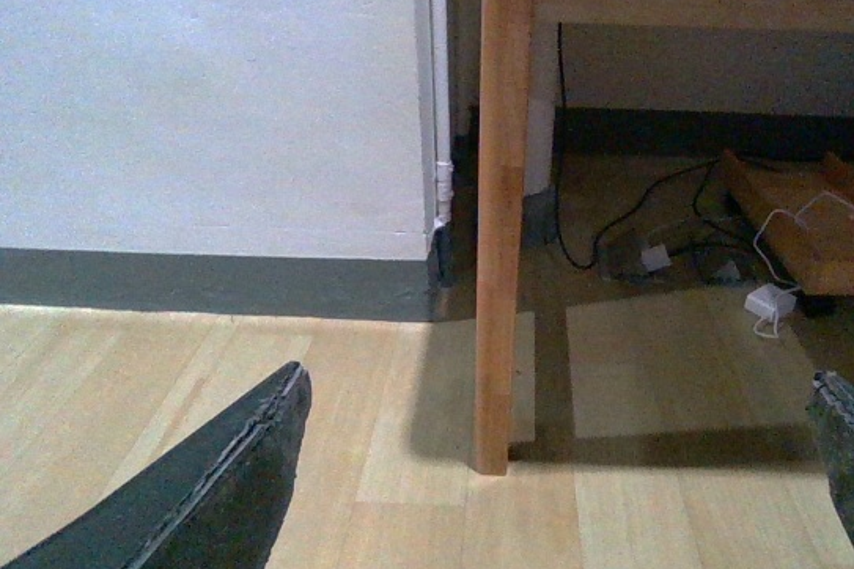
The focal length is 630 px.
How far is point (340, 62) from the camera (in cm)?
78.8
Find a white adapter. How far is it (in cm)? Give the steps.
Position in the image: (771, 304)
Edges: (751, 293), (788, 313)
Span in the image = sqrt((788 - 751)^2 + (313 - 293)^2) = 42 px
True span: about 6.5 cm
Distance = focal length * true span / span in the image = 630 * 6.5 / 42 = 97.5 cm
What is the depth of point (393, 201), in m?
0.895
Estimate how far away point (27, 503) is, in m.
0.680
